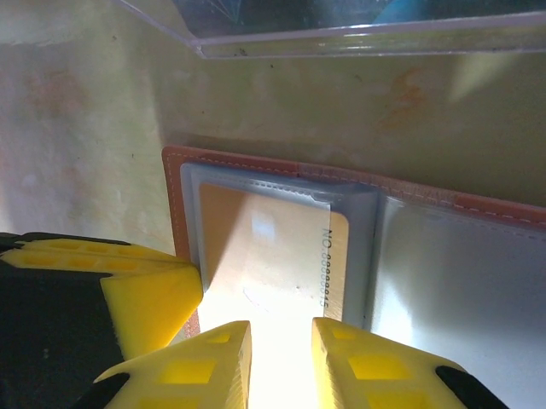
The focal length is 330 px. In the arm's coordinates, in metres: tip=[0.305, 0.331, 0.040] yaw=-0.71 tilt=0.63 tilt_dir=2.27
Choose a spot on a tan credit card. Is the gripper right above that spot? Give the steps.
Tan credit card: at (273, 243)
Spot straight below the gripper: (302, 313)
Error right in the picture ≈ -0.010 m
Error up in the picture ≈ 0.021 m
Picture right, in the arm's axes = (cos(yaw), sin(yaw)) = (cos(-0.71), sin(-0.71)) = (0.758, -0.652)
Picture up, in the arm's axes = (-sin(yaw), cos(yaw)) = (0.652, 0.758)
Move = error right · picture right + error up · picture up = -0.010 · (0.758, -0.652) + 0.021 · (0.652, 0.758) = (0.006, 0.022) m
Goal = tip + move = (0.305, 0.331) + (0.006, 0.022) = (0.311, 0.353) m
Distance to move = √(0.006² + 0.022²) = 0.023 m
Lined up (within 0.02 m)? 0.023 ≥ 0.02, so no
